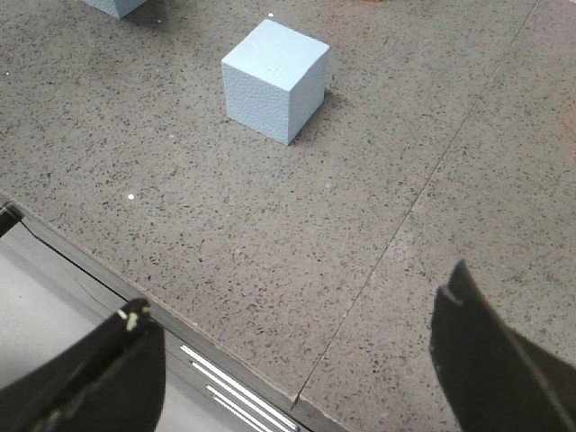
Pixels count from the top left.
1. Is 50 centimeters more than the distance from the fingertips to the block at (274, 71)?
yes
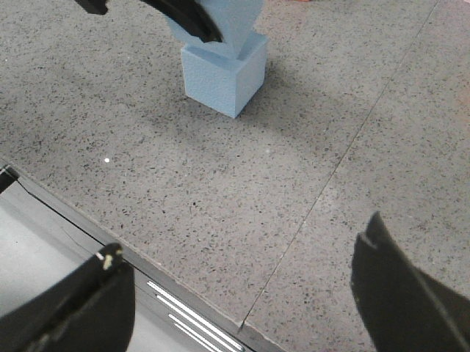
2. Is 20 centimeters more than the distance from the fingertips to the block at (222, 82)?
no
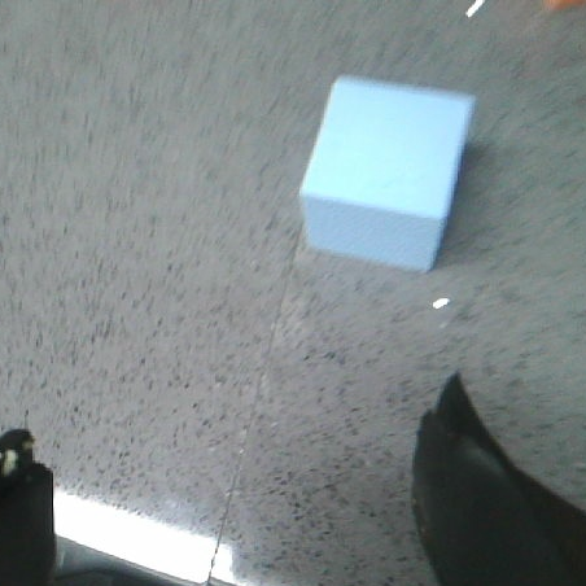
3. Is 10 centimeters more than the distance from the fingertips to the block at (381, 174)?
no
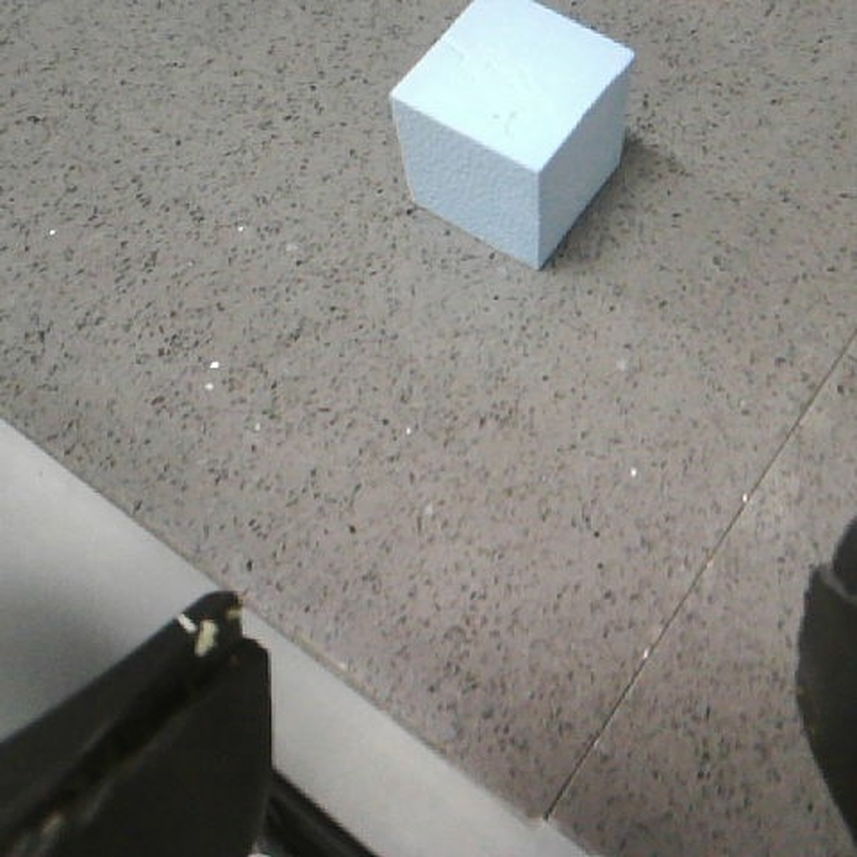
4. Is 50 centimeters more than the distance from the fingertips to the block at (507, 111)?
yes
